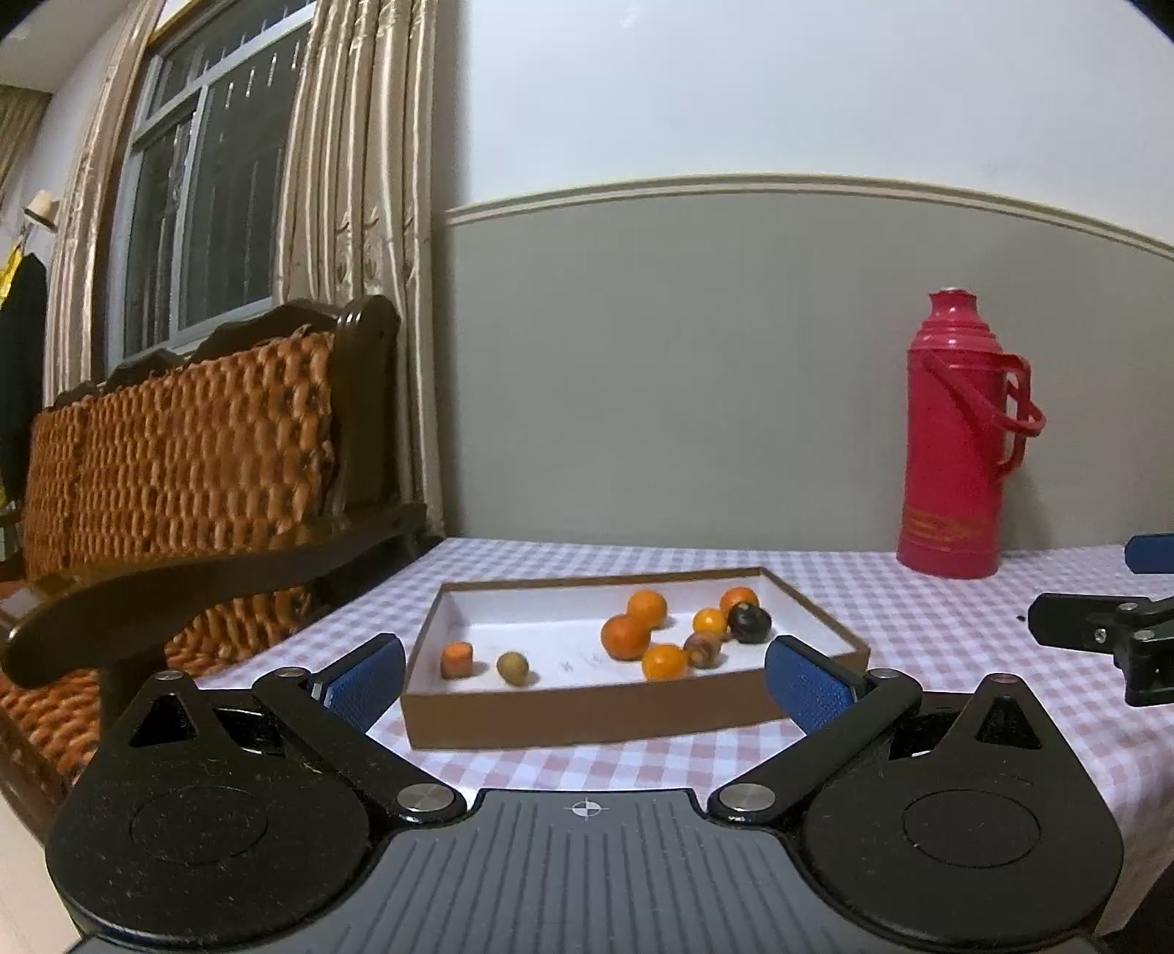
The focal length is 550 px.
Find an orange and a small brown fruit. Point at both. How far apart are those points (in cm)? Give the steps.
Orange: at (625, 637), depth ≈ 44.2 cm
Small brown fruit: at (511, 664), depth ≈ 40.7 cm
Gap across the image ≈ 9.0 cm
Depth gap = 44.2 - 40.7 = 3.5 cm
Distance = sqrt(gap across the image^2 + depth gap^2) = sqrt(9.0^2 + 3.5^2) = 9.7 cm
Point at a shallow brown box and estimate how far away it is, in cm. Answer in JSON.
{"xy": [580, 697], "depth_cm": 32.7}
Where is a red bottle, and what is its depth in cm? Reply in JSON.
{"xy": [963, 379], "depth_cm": 52.1}
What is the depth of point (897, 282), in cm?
67.1
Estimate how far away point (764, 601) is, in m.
0.533
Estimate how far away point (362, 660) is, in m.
0.112
